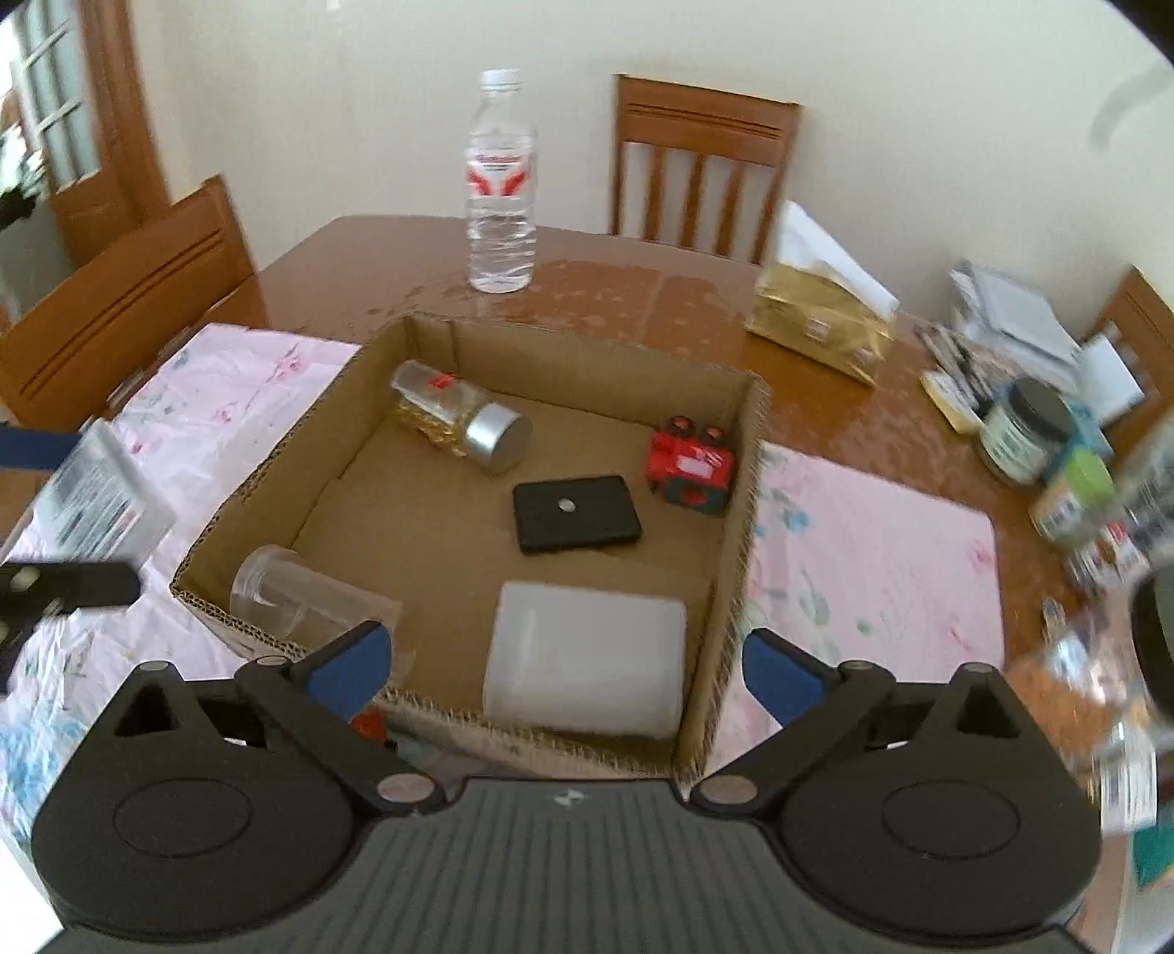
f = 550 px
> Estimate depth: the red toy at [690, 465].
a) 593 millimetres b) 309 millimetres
b
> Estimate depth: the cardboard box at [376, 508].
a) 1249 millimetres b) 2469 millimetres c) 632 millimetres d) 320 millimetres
d
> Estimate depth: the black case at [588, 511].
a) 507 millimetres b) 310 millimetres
b
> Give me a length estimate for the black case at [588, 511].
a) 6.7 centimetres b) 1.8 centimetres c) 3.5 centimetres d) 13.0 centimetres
a
